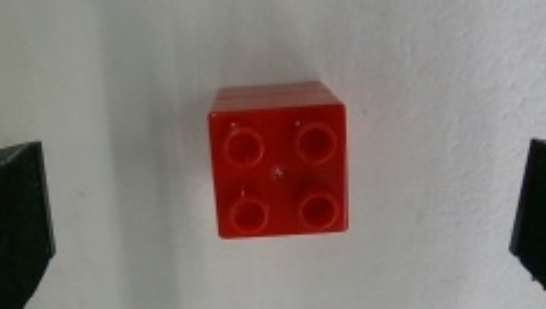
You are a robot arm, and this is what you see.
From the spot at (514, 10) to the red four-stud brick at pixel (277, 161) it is nine centimetres.
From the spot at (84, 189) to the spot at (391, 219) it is ten centimetres.
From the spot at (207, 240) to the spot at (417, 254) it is seven centimetres.
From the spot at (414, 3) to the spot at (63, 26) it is ten centimetres.
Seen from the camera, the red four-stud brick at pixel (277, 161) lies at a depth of twelve centimetres.
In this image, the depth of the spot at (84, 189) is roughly sixteen centimetres.
